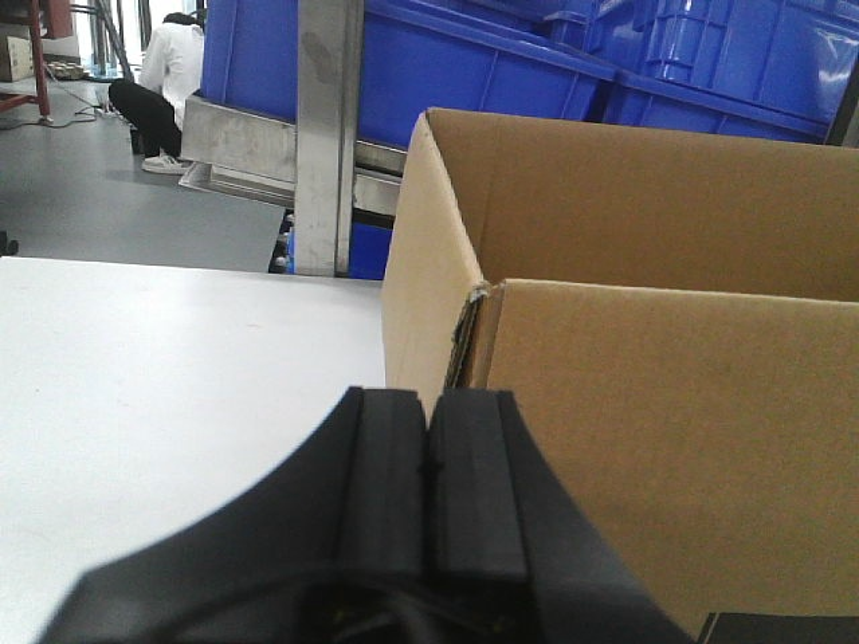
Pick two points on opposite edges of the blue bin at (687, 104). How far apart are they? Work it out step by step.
True size ≈ 24.4 cm
Edge pixels: (610, 97), (794, 115)
Size in the image = √((794 - 610)² + (115 - 97)²) = 185 px
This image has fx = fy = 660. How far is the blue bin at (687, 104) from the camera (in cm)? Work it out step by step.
Distance from the camera = focal length × true size / size in the image = 660 × 24.4 / 185 = 87.0 cm
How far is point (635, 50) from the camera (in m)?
0.888
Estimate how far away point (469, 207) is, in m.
0.489
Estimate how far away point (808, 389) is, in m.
0.224
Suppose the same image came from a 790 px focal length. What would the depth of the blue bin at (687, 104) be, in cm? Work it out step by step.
Distance from the camera = focal length × true size / size in the image = 790 × 24.4 / 185 = 104.2 cm
